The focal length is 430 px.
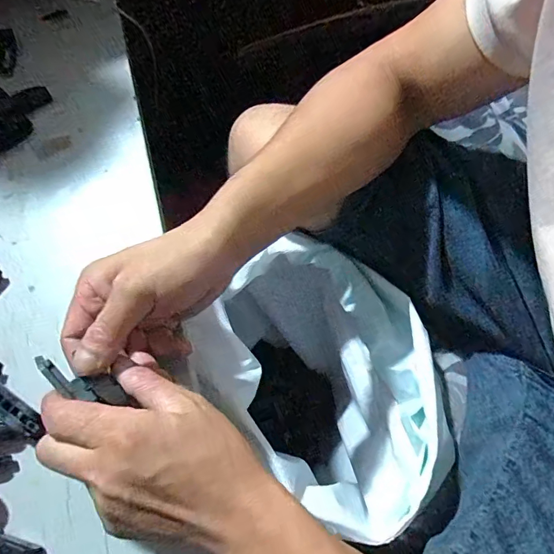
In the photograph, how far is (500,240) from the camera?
0.42 m

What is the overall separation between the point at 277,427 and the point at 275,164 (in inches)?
20.79

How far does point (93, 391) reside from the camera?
270mm

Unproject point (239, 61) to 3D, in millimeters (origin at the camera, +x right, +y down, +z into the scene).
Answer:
(-45, -260, 534)

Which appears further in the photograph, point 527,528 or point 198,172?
point 198,172

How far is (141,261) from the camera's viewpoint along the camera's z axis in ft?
0.92

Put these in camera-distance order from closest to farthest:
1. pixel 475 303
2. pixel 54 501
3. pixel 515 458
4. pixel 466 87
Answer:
1. pixel 54 501
2. pixel 466 87
3. pixel 515 458
4. pixel 475 303

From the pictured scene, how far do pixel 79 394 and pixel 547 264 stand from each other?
0.32 m

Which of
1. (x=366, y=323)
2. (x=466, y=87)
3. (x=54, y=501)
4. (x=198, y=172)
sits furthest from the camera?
(x=198, y=172)

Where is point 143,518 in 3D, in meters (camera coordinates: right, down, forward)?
(-0.074, 0.135, 0.235)

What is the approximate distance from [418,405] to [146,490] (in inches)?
12.35

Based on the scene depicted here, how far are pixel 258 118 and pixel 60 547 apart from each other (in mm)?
405

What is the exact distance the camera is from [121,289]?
27.0cm

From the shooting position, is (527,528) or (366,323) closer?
(527,528)

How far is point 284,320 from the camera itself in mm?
725

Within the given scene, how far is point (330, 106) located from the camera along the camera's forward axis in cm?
36.9

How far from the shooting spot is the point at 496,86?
0.33 metres

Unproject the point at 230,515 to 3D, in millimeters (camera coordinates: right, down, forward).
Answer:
(-26, 134, 235)

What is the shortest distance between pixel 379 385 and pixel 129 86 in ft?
1.47

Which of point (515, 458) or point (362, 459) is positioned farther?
point (362, 459)

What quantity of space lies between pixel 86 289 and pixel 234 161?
232mm

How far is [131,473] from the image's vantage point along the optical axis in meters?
0.23

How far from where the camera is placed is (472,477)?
1.295ft
